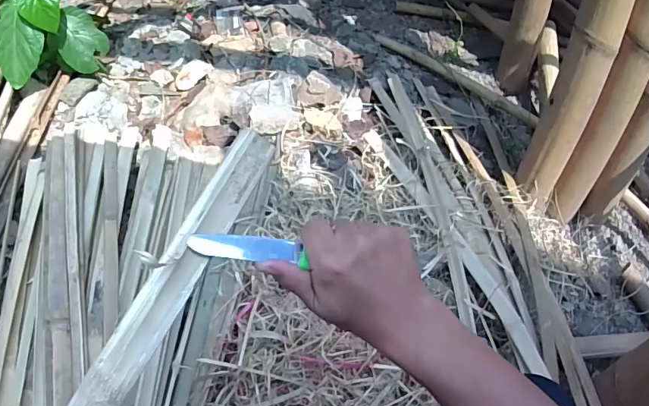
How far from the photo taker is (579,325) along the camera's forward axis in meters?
0.782

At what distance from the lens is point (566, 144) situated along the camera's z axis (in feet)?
2.631

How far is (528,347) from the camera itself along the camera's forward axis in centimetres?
63.9

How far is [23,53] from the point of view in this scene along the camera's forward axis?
842mm

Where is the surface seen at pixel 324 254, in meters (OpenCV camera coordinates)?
(0.000, 0.037, 0.334)

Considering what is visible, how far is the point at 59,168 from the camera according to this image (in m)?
0.757

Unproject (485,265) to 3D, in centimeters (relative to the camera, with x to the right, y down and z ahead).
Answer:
(28.1, 9.1, 76.5)

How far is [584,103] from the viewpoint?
2.407 ft

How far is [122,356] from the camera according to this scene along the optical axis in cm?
26.7

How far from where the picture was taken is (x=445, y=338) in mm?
337

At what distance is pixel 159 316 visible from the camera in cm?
29.0
